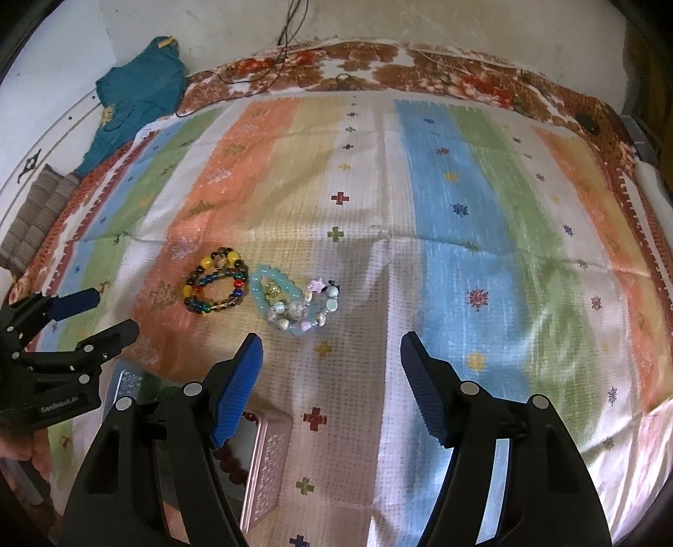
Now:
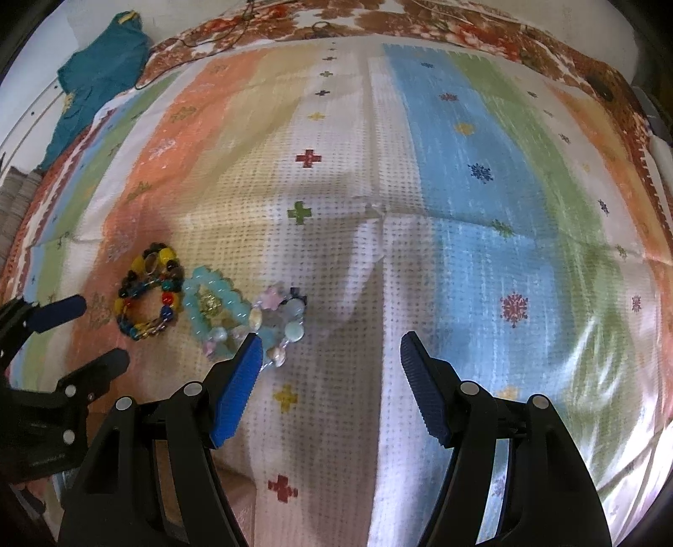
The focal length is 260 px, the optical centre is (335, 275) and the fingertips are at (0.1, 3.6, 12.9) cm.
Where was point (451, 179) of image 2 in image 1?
[436, 214]
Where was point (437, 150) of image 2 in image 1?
[428, 194]
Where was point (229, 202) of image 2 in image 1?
[285, 223]
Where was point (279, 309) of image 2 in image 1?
[321, 293]
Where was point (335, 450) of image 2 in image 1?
[356, 382]
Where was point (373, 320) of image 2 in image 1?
[382, 300]
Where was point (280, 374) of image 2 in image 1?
[319, 334]
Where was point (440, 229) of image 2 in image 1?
[425, 246]
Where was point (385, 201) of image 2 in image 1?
[391, 228]
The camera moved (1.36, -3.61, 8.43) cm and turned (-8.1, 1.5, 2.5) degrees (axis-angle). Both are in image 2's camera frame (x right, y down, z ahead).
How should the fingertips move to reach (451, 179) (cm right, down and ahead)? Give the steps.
Same point in image 1: (436, 214)
Lens distortion: too large to triangulate
Depth ~ 17.3 cm
Right of the camera ~ 8.8 cm
Down from the camera ~ -7.3 cm
Offset = (right, down, depth) - fingertips = (8.8, -7.3, 17.3) - (0.1, 3.6, 12.9) = (8.7, -10.9, 4.4) cm
Between the fingers? no
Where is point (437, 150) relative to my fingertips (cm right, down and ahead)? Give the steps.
Same point in image 1: (428, 194)
Lens distortion: too large to triangulate
Depth ~ 18.5 cm
Right of the camera ~ 8.4 cm
Down from the camera ~ -10.3 cm
Offset = (right, down, depth) - fingertips = (8.4, -10.3, 18.5) - (0.1, 3.6, 12.9) = (8.3, -13.9, 5.6) cm
Between the fingers? no
